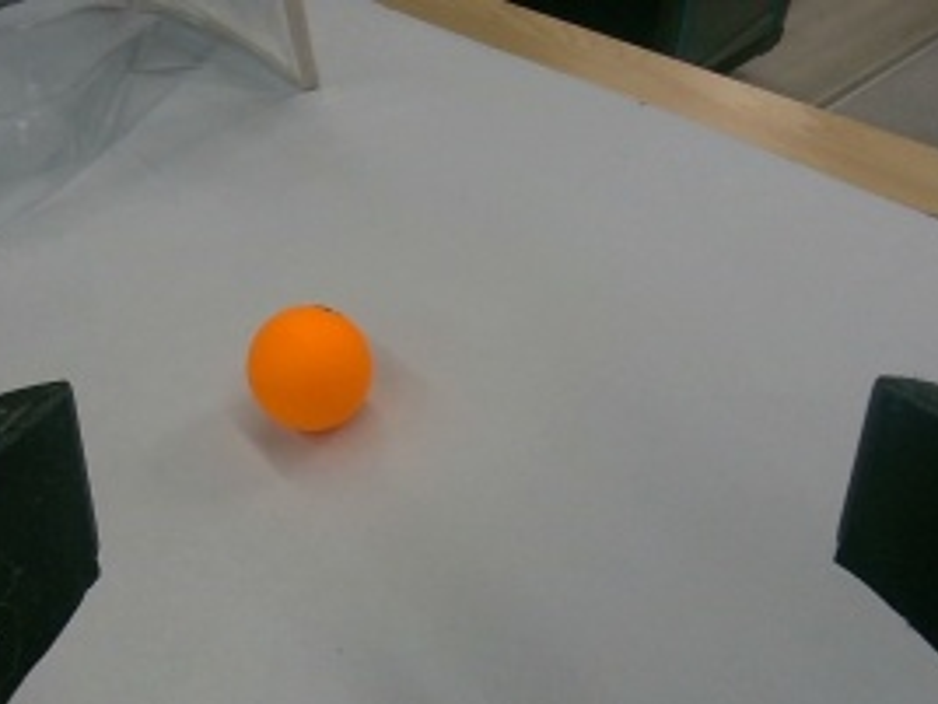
distance from camera to the orange ping-pong ball? In centimetres, please. Leave out the unit. 23.0
7 cm of clearance, enough for the orange ping-pong ball? Reply YES or NO. YES
